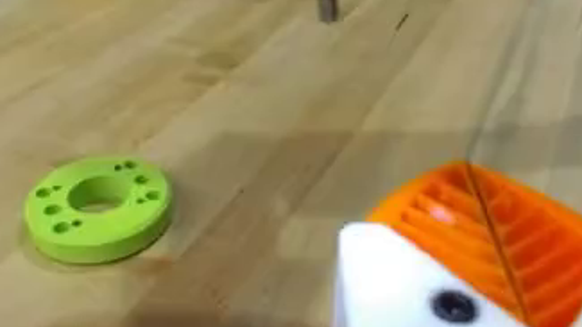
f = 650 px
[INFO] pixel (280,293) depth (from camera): 37.6 cm.
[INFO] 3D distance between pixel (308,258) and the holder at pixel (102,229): 12.3 cm.
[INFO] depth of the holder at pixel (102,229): 38.9 cm.
